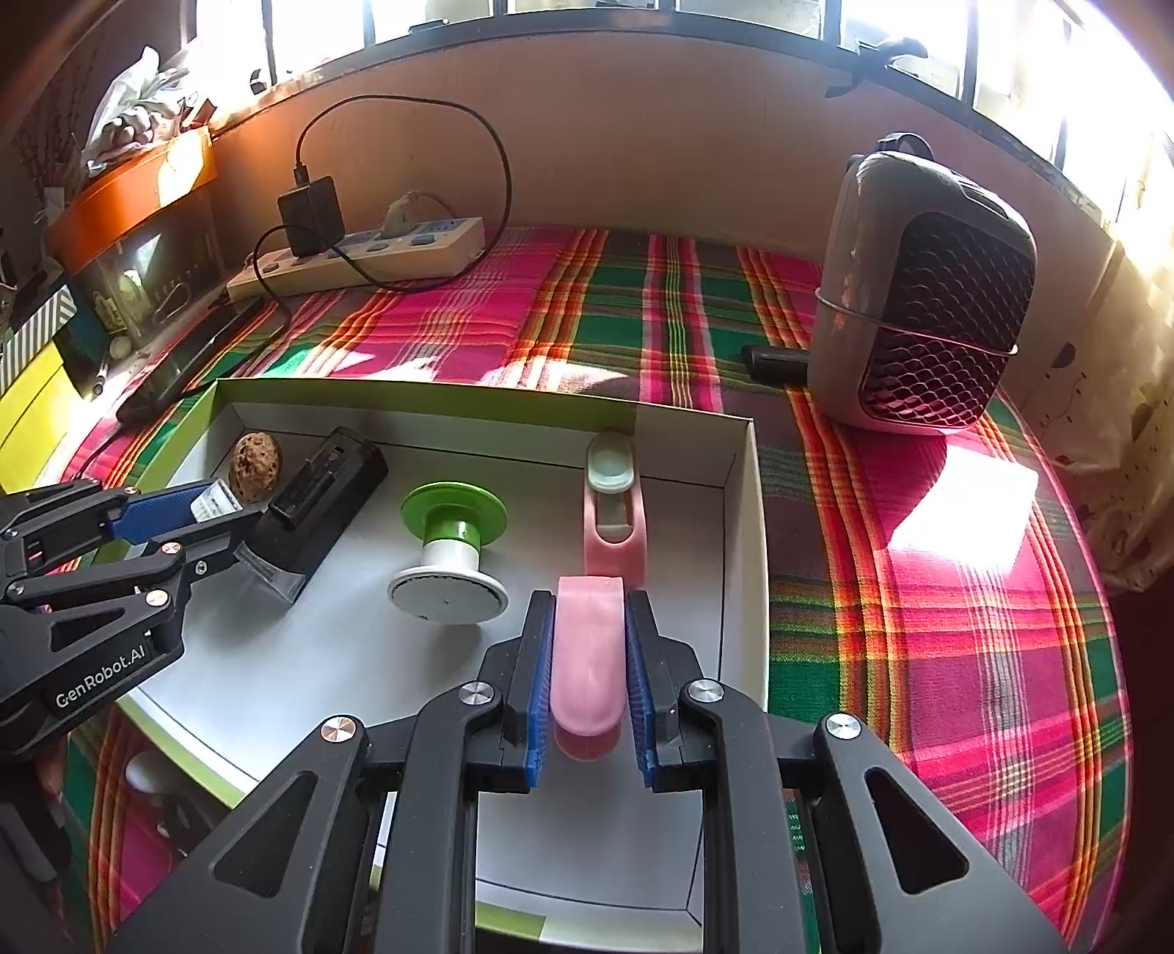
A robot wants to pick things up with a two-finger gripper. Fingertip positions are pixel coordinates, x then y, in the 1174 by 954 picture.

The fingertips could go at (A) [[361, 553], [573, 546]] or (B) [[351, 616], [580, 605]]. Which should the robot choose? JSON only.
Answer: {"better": "B", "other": "misses"}

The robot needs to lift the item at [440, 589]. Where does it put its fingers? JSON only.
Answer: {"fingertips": [[438, 547], [486, 689]]}

